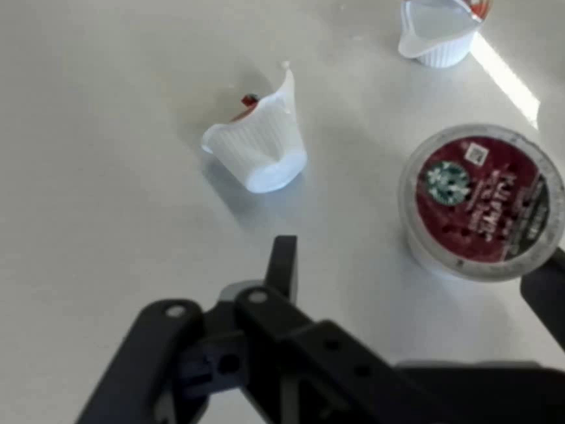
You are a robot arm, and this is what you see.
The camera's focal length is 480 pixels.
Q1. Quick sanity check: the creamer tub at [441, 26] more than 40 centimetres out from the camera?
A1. No.

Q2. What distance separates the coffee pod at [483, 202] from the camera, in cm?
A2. 14.3 centimetres, roughly.

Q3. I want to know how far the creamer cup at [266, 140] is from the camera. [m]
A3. It's 0.187 metres away.

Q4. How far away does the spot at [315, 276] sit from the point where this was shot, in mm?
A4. Roughly 190 millimetres.

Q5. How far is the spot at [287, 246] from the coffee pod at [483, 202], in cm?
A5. Estimated: 6.3 centimetres.

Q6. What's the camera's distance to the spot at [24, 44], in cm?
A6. The depth is 24.5 centimetres.

